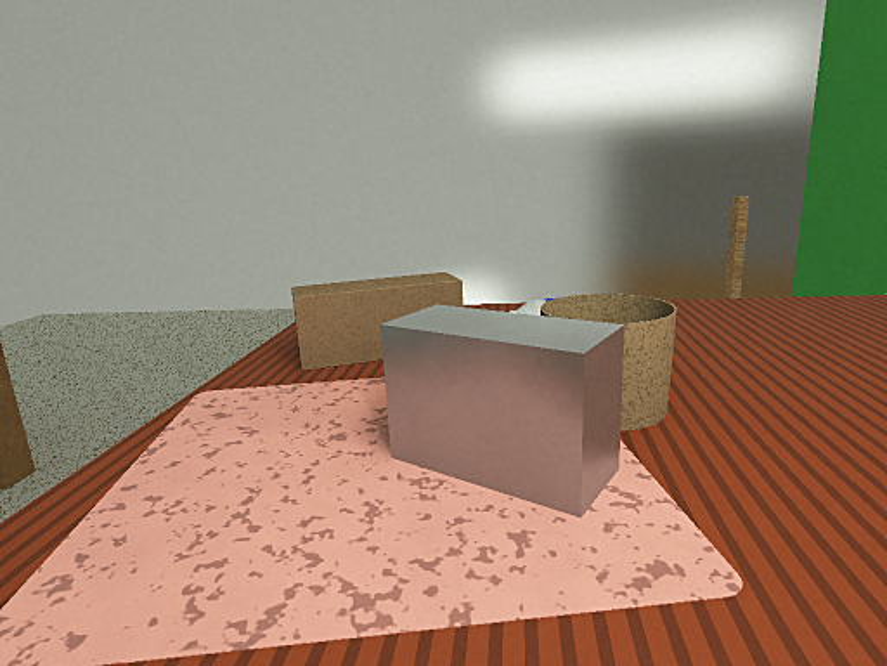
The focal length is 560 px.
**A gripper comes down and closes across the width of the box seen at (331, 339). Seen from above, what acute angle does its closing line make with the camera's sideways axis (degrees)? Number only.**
74

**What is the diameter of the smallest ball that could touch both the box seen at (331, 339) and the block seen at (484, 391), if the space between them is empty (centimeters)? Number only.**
15.4

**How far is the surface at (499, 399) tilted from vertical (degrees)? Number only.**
0

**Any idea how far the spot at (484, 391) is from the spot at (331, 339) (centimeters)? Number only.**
24.7

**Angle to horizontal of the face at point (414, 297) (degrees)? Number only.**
90

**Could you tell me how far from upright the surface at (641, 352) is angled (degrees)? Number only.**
1

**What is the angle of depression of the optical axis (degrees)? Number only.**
15

